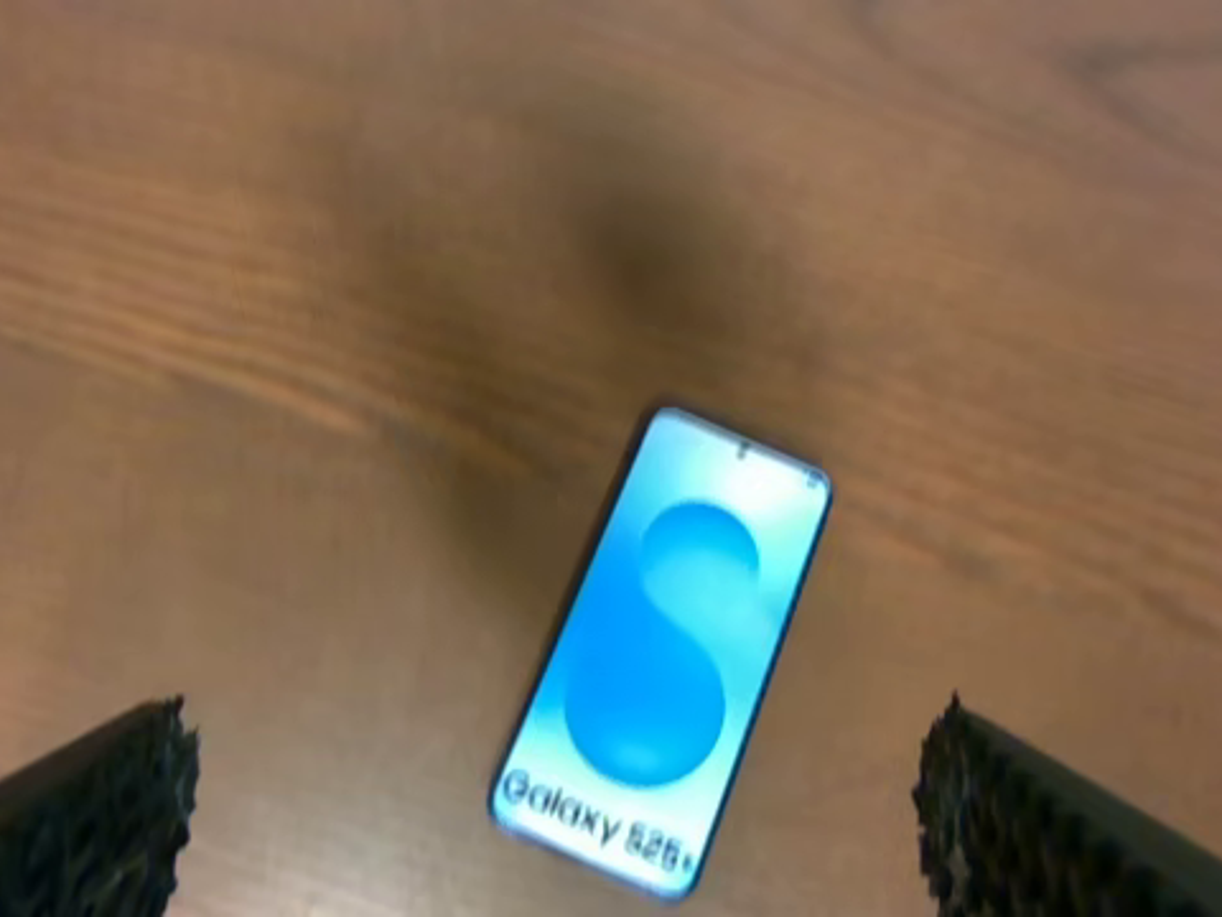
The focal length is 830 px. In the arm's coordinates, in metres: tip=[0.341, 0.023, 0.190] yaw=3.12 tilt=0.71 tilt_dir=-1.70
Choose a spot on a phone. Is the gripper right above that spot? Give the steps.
Phone: pixel (617, 773)
Going straight down, the gripper lands at: (502, 699)
Offset right in the image ≈ 0.038 m
Offset up in the image ≈ -0.023 m
Image right, in the arm's axes = (cos(yaw), sin(yaw)) = (cos(3.12), sin(3.12)) = (-1.000, 0.022)
Image up, in the arm's axes = (-sin(yaw), cos(yaw)) = (-0.022, -1.000)
Move = offset right × image right + offset up × image up = 0.038 × (-1.000, 0.022) + (-0.023) × (-0.022, -1.000) = (-0.037, 0.024) m
Target = tip + move = (0.341, 0.023) + (-0.037, 0.024) = (0.304, 0.047) m
Distance to move = √((-0.037)² + 0.024²) = 0.044 m
Lined up (within 0.02 m)? 0.044 ≥ 0.02, so no
